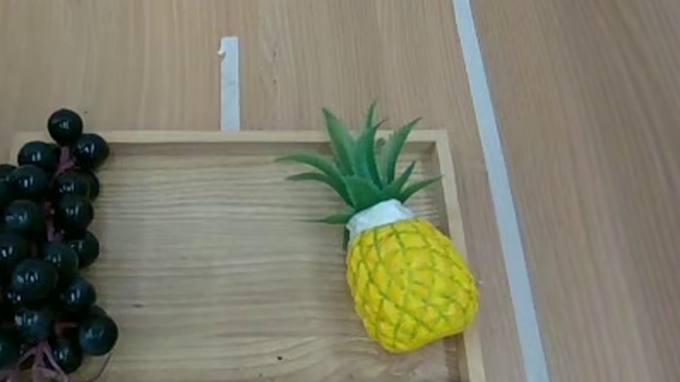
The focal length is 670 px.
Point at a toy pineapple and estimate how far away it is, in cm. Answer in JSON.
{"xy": [413, 285], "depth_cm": 31.3}
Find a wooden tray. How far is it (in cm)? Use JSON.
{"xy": [220, 281], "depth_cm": 37.5}
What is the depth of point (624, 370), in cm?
35.7
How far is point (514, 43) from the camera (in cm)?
45.0
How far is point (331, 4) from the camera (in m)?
0.467
